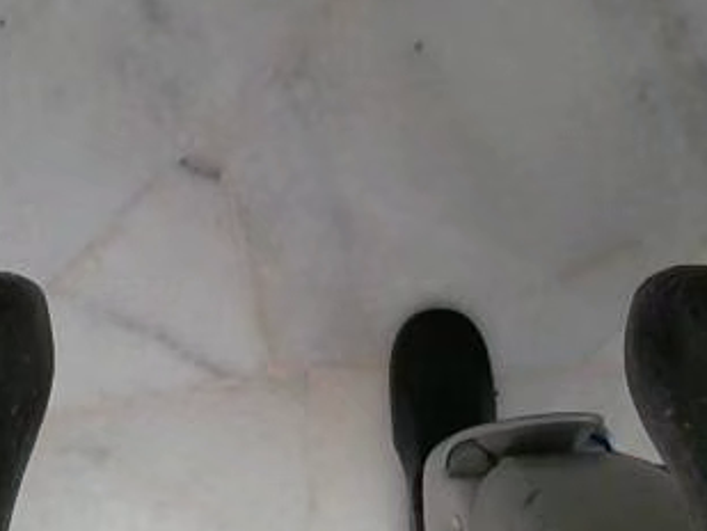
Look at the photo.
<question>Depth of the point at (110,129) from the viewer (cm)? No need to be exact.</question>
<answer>68</answer>
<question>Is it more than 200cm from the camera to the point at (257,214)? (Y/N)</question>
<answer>N.</answer>
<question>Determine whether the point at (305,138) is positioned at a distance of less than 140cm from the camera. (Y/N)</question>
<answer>Y.</answer>
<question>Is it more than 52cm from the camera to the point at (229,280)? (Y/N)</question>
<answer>Y.</answer>
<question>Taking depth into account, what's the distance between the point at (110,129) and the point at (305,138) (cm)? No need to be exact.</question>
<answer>15</answer>
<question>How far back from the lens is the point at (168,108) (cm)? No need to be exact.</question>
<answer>68</answer>
